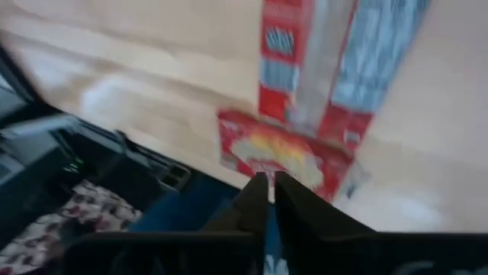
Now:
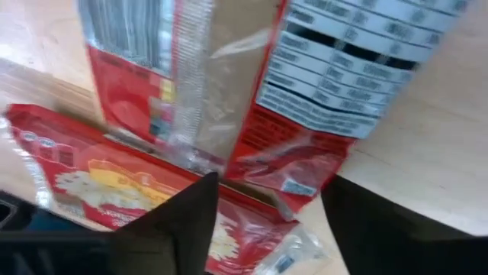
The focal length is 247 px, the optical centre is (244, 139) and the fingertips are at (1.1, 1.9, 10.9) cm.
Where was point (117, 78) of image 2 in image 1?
[271, 95]
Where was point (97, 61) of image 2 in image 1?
[263, 89]
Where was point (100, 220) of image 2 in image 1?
[245, 170]
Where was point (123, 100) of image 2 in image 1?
[272, 104]
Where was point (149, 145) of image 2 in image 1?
[281, 124]
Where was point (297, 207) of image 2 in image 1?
[353, 150]
